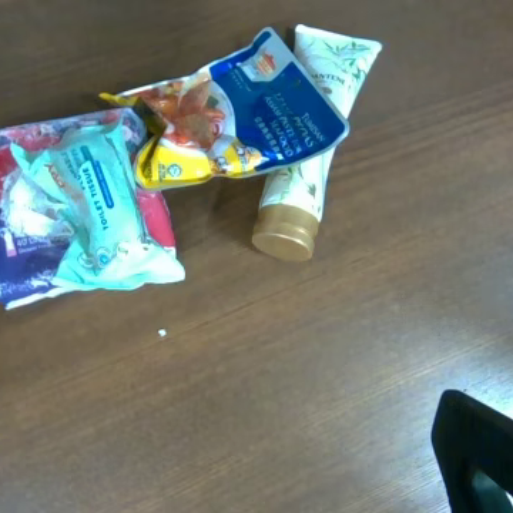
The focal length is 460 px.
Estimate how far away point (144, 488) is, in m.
0.339
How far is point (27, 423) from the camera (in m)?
0.343
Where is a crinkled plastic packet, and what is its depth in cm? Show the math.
Pixel: (244, 120)
Edges: (138, 153), (313, 82)
Span in pixels = √((313 - 138)² + (153 - 82)²) = 189 px
Real span ≈ 14.8 cm
Distance from the camera = focal length × real span / span in pixels = 460 × 14.8 / 189 = 36.0 cm
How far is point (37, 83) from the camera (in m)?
0.400
